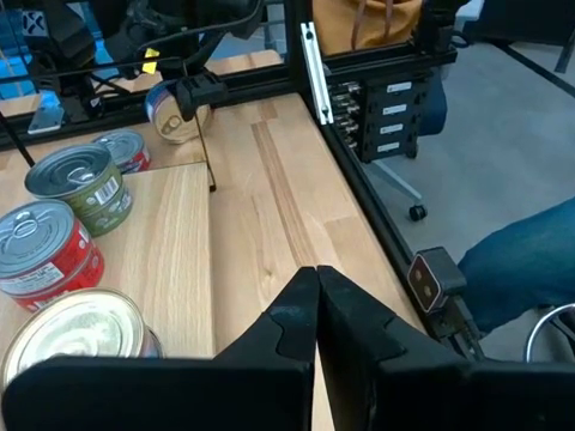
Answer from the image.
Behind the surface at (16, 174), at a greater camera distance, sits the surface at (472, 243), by 83.4 cm.
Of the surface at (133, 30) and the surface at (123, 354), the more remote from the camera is the surface at (133, 30).
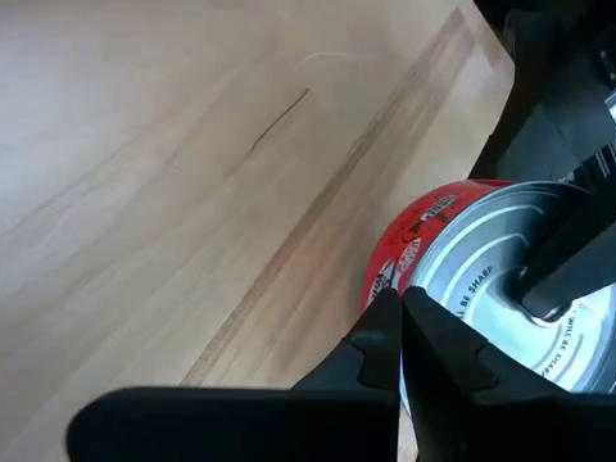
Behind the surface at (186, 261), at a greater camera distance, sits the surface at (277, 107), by 3.1 cm.
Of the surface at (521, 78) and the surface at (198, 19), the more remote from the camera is the surface at (521, 78).
